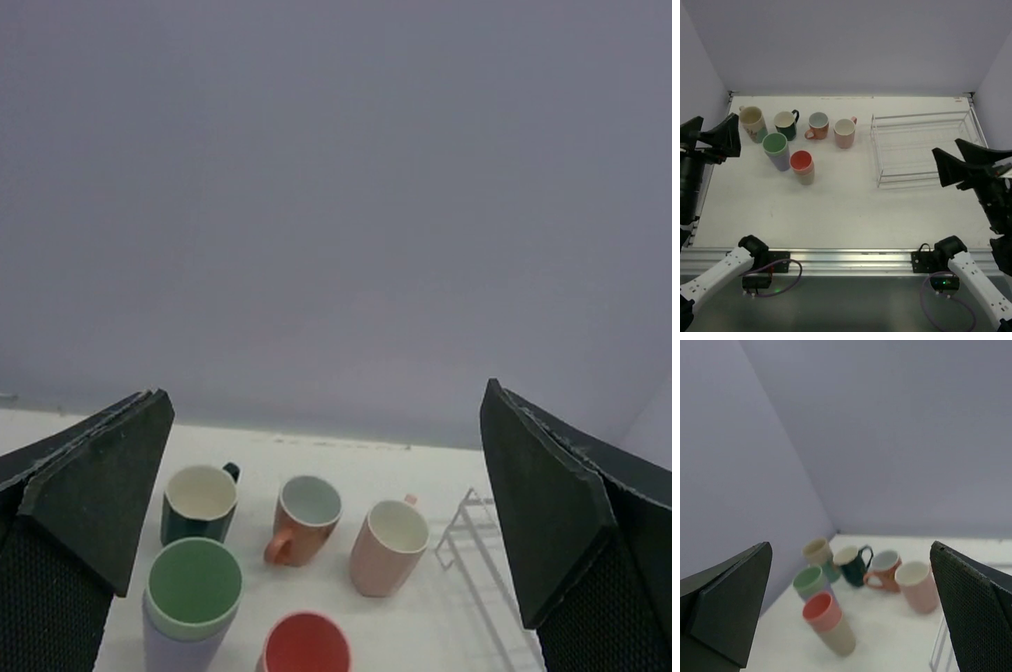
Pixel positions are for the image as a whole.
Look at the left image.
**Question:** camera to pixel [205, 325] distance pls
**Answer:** About 81.1 cm.

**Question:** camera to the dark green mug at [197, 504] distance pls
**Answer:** About 62.1 cm.

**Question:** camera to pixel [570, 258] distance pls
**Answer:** About 84.5 cm.

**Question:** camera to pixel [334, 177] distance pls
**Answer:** About 71.1 cm.

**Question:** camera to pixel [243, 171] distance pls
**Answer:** About 69.0 cm.

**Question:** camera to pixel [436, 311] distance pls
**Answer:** About 86.3 cm.

